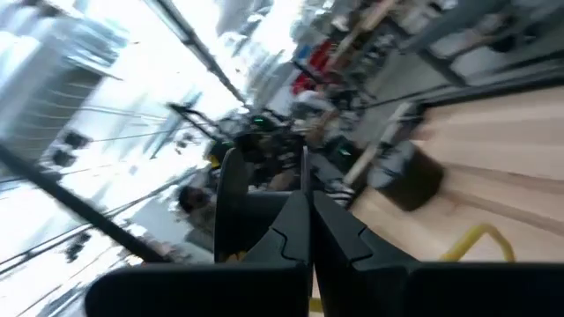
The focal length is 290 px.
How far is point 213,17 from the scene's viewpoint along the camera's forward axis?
4002mm

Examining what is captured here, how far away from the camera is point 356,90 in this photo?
15.848 ft

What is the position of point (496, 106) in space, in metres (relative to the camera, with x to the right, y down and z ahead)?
(0.360, -0.082, 0.472)

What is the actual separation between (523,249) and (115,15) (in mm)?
2994

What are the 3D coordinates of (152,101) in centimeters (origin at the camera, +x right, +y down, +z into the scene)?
(-190.0, -80.8, 420.4)

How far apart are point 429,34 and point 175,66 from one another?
10.917 feet

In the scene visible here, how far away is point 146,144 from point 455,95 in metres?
4.96

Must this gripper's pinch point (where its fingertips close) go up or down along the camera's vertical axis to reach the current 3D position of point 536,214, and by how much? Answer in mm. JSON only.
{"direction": "down", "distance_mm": 42}

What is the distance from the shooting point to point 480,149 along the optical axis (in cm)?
43.9

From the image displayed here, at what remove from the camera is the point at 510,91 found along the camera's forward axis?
0.46 metres

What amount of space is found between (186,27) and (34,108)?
1398mm

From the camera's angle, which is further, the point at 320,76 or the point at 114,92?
the point at 320,76

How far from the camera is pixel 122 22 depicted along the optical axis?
8.276ft

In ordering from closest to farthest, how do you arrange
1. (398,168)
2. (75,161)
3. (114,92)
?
(398,168), (114,92), (75,161)

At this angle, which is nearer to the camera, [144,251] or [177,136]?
[144,251]

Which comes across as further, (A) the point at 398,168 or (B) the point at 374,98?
(B) the point at 374,98

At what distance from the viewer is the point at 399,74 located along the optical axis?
4414mm

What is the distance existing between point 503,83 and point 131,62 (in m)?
3.52

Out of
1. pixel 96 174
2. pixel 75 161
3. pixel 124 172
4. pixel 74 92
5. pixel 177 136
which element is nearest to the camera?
pixel 74 92

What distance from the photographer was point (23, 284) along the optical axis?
11.884ft

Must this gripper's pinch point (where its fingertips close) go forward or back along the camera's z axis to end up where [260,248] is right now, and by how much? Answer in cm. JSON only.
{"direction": "back", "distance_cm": 4.6}

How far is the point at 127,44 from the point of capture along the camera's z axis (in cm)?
268.1

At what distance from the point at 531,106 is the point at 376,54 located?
5.30 metres

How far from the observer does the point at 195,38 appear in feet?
9.52

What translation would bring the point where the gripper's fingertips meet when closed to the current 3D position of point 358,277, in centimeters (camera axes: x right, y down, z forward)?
(0.5, 0.5, -5.3)

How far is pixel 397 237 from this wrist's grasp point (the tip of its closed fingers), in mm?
429

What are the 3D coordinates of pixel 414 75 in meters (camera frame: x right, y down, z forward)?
(1.765, -1.070, 3.745)
